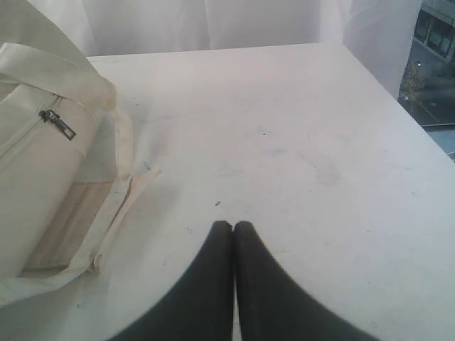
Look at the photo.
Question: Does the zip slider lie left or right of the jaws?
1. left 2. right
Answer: 1. left

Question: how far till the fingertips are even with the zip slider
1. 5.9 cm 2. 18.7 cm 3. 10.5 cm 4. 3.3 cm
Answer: 2. 18.7 cm

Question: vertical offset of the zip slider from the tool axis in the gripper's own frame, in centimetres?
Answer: Up: 0.3 cm.

